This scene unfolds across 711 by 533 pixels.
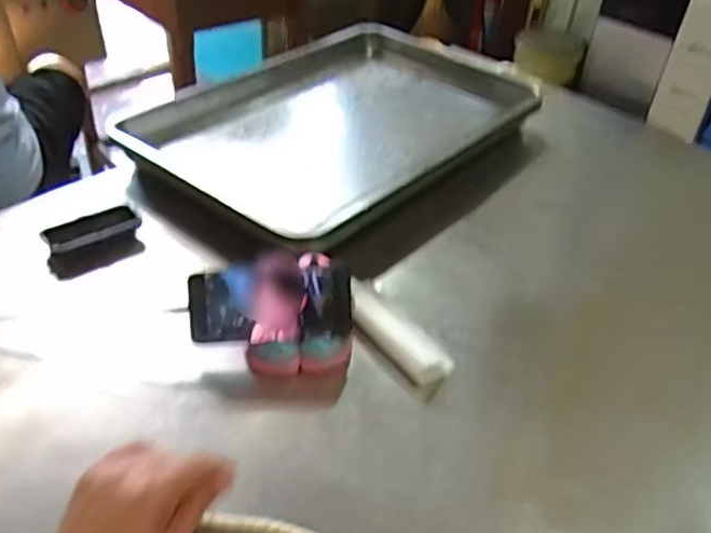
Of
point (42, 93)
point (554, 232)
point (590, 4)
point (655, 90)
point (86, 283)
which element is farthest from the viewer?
point (590, 4)

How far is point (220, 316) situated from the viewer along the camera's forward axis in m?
0.632

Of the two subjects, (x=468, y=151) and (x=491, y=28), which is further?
(x=491, y=28)

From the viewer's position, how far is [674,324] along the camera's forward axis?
0.732 metres

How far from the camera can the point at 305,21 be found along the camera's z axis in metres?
1.477

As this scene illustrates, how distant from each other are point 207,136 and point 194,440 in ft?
1.666

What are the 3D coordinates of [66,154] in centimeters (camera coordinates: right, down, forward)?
(-52.4, -20.2, 117.7)

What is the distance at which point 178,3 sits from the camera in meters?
1.257

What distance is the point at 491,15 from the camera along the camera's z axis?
101.11 inches

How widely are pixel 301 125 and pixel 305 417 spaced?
0.538 metres

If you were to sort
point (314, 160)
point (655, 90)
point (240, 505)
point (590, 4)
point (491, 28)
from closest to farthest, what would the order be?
point (240, 505)
point (314, 160)
point (655, 90)
point (590, 4)
point (491, 28)

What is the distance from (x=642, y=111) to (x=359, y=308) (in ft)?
5.958

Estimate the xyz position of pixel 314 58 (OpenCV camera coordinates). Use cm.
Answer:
(-7.3, -37.0, 114.4)

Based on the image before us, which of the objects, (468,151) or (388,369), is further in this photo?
(468,151)

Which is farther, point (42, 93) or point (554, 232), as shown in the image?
point (42, 93)

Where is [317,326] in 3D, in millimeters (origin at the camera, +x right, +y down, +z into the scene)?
(-37, 60, 639)

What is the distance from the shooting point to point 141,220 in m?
0.796

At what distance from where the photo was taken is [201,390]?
62.6cm

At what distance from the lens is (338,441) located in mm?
587

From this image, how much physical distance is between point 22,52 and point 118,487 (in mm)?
1296

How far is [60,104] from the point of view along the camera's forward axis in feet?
3.946

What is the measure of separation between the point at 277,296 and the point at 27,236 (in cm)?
33.3

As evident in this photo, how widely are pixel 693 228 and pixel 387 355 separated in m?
0.462
